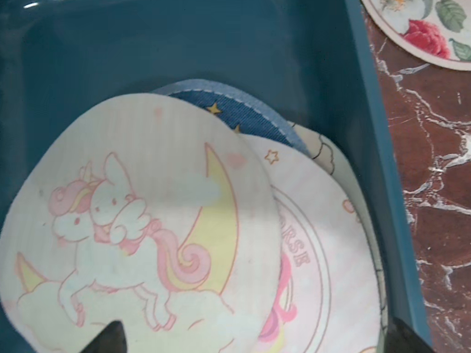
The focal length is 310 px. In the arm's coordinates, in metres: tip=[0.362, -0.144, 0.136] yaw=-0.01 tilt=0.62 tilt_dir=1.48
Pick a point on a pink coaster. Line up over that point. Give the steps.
Pink coaster: at (321, 265)
Spot straight below the gripper: (244, 269)
Gap right in the image ≈ 0.044 m
Gap up in the image ≈ 0.003 m
Image right, in the arm's axes = (cos(yaw), sin(yaw)) = (cos(-0.01), sin(-0.01)) = (1.000, -0.010)
Image up, in the arm's axes = (-sin(yaw), cos(yaw)) = (0.010, 1.000)
Move = gap right × image right + gap up × image up = 0.044 × (1.000, -0.010) + 0.003 × (0.010, 1.000) = (0.044, 0.003) m
New position = tip + move = (0.362, -0.144) + (0.044, 0.003) = (0.406, -0.141) m
Length of the move = √(0.044² + 0.003²) = 0.044 m
Already lined up (within 0.02 m)? 0.044 ≥ 0.02, so no
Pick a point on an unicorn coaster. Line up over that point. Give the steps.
Unicorn coaster: at (139, 227)
Spot straight below the gripper: (244, 269)
Gap right in the image ≈ -0.064 m
Gap up in the image ≈ 0.023 m
Image right, in the arm's axes = (cos(yaw), sin(yaw)) = (cos(-0.01), sin(-0.01)) = (1.000, -0.010)
Image up, in the arm's axes = (-sin(yaw), cos(yaw)) = (0.010, 1.000)
Move = gap right × image right + gap up × image up = -0.064 × (1.000, -0.010) + 0.023 × (0.010, 1.000) = (-0.064, 0.024) m
New position = tip + move = (0.362, -0.144) + (-0.064, 0.024) = (0.298, -0.120) m
Length of the move = √((-0.064)² + 0.024²) = 0.068 m
Already lined up (within 0.02 m)? 0.068 ≥ 0.02, so no
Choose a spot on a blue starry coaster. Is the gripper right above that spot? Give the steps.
Blue starry coaster: at (244, 112)
Spot straight below the gripper: (244, 269)
Gap right in the image ≈ -0.001 m
Gap up in the image ≈ 0.093 m
Image right, in the arm's axes = (cos(yaw), sin(yaw)) = (cos(-0.01), sin(-0.01)) = (1.000, -0.010)
Image up, in the arm's axes = (-sin(yaw), cos(yaw)) = (0.010, 1.000)
Move = gap right × image right + gap up × image up = -0.001 × (1.000, -0.010) + 0.093 × (0.010, 1.000) = (0.000, 0.093) m
New position = tip + move = (0.362, -0.144) + (0.000, 0.093) = (0.362, -0.051) m
Length of the move = √(0.000² + 0.093²) = 0.093 m
Lined up (within 0.02 m)? 0.093 ≥ 0.02, so no
